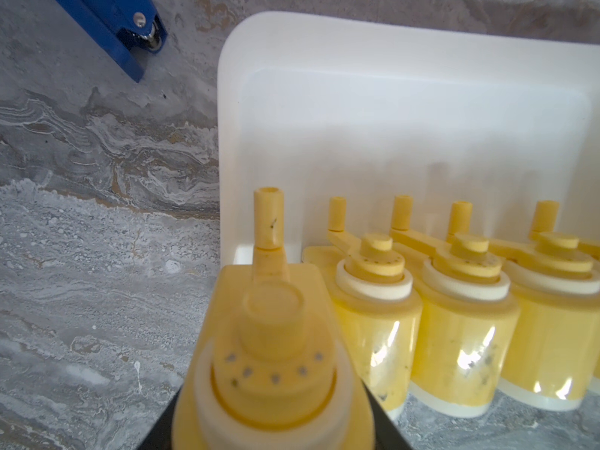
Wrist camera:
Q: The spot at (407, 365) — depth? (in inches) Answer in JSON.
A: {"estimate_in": 5}
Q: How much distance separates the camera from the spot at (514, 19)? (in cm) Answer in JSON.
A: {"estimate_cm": 18}
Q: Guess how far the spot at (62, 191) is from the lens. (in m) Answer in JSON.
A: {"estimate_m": 0.15}
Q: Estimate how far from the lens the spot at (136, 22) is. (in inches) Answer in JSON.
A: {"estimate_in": 5}
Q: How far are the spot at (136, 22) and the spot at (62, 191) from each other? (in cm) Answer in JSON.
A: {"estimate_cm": 11}
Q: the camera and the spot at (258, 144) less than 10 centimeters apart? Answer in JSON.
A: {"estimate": false}
